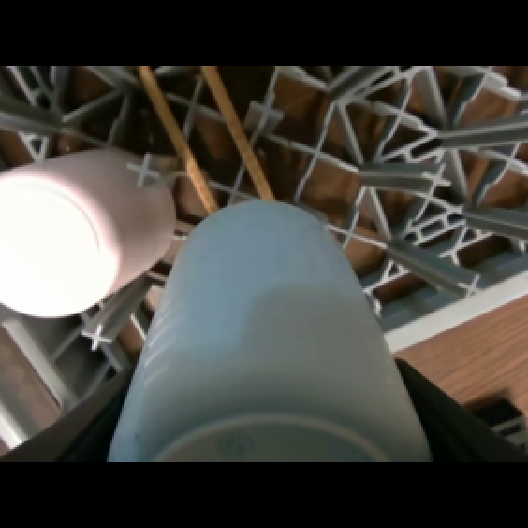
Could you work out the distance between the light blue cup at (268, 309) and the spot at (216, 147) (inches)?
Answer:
6.9 inches
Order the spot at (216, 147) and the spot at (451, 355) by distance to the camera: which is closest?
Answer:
The spot at (216, 147)
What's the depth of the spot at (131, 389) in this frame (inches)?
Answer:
2.8 inches
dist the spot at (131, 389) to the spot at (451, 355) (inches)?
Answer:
10.8 inches
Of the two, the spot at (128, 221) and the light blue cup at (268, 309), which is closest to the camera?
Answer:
The light blue cup at (268, 309)
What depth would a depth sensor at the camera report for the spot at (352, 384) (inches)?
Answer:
2.5 inches
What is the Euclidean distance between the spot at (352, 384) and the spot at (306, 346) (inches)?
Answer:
0.4 inches
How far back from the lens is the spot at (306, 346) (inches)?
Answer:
2.6 inches
